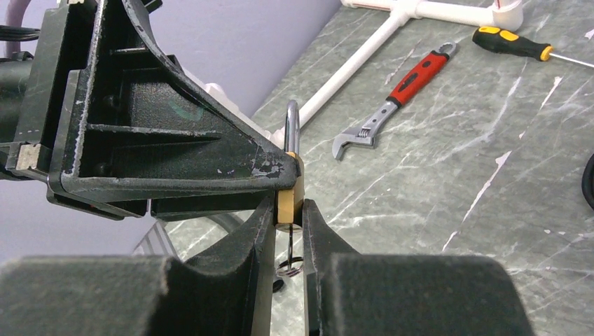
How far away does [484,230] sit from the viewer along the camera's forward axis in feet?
1.06

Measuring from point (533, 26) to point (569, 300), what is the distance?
356 mm

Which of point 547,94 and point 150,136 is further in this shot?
point 547,94

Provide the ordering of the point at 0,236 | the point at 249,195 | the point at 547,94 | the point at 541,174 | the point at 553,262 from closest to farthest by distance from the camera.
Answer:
the point at 249,195
the point at 553,262
the point at 541,174
the point at 547,94
the point at 0,236

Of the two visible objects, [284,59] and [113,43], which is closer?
[113,43]

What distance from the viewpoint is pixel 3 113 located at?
0.12 meters

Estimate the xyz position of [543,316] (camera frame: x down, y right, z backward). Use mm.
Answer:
(132, 213, -265)

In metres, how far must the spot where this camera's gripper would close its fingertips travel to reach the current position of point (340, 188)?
0.32

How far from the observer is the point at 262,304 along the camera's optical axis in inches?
3.44

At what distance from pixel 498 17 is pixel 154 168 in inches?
18.84

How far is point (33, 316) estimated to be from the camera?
0.096 ft

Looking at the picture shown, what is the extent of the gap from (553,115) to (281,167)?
1.218 ft

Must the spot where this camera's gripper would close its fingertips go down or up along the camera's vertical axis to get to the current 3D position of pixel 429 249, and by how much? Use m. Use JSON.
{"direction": "down", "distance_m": 0.076}

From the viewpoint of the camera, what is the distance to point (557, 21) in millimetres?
398

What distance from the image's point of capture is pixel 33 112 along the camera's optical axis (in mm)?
112

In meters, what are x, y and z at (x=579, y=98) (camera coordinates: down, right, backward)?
(-0.076, 0.310, -0.336)

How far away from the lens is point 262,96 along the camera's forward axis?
2.387 feet

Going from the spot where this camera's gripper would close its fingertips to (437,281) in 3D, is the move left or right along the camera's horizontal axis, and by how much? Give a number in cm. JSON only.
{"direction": "right", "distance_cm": 2.0}

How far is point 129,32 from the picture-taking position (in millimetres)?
139

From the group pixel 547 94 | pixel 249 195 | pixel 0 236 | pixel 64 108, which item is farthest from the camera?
pixel 0 236

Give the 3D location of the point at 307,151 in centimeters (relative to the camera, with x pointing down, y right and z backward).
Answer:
(-2.7, 0.8, -54.0)

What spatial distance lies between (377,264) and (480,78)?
0.47 metres

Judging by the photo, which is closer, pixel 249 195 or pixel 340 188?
pixel 249 195

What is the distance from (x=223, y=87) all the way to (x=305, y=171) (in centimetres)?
29.5

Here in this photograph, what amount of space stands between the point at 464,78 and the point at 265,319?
454 mm

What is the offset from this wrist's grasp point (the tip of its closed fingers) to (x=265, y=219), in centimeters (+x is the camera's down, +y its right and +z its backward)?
(0.1, -0.8, 3.8)

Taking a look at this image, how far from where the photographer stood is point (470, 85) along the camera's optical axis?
0.42m
